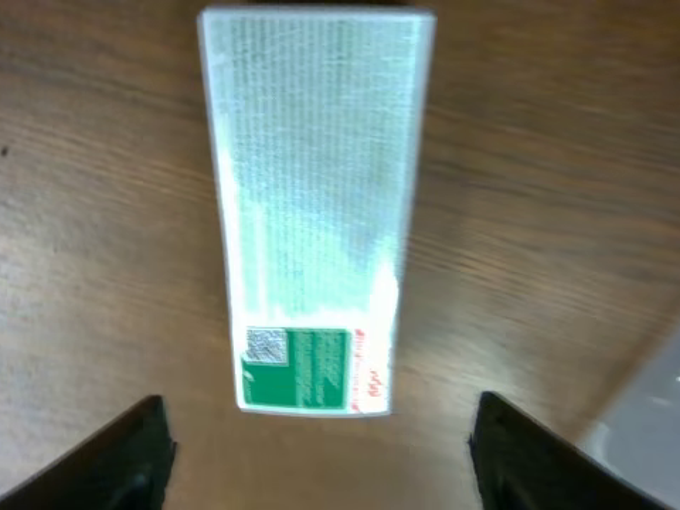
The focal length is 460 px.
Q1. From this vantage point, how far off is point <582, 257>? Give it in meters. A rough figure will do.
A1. 0.16 meters

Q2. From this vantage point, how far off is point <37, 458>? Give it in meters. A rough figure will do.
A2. 0.21 meters

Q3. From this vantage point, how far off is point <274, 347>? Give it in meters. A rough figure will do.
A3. 0.14 meters

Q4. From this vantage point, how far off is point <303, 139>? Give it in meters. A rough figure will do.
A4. 0.11 meters

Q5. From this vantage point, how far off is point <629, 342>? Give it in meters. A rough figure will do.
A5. 0.17 meters

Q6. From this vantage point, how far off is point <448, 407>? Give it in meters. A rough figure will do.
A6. 0.19 meters

